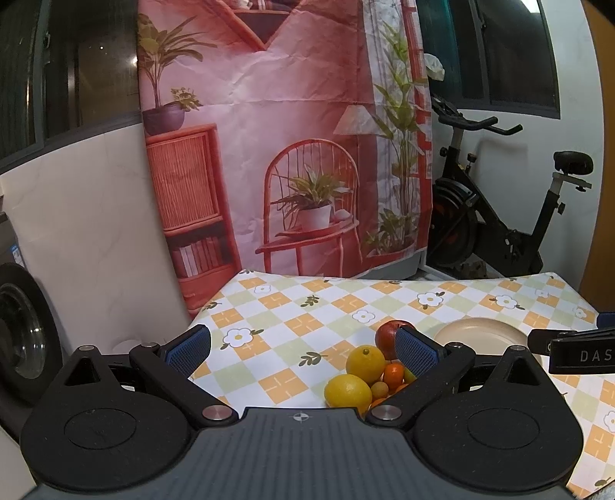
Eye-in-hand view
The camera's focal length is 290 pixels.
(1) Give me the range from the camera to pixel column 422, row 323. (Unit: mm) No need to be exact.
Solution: 492 mm
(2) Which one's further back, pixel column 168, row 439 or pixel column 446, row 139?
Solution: pixel column 446, row 139
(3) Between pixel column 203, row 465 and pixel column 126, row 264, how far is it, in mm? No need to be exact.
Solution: 1191 mm
